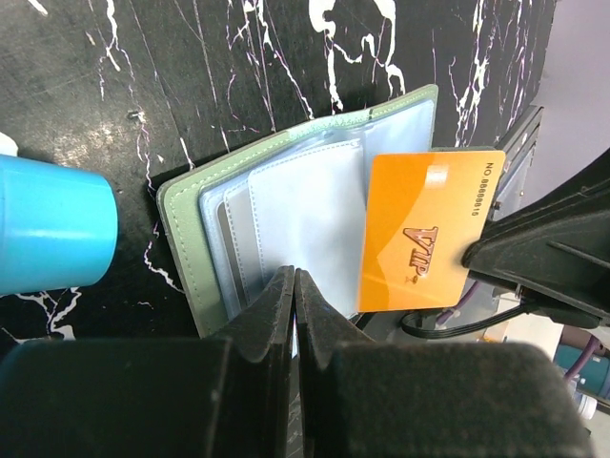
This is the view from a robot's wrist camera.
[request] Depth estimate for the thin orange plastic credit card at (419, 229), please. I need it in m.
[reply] about 0.164 m
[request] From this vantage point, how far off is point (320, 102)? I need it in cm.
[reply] about 15.4 cm
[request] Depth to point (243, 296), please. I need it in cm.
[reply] about 13.8 cm
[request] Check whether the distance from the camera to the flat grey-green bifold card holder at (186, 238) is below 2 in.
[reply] no
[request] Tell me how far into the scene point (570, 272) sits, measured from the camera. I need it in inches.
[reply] about 7.0 in
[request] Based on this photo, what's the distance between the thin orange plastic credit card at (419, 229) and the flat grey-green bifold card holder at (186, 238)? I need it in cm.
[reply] about 10.2 cm
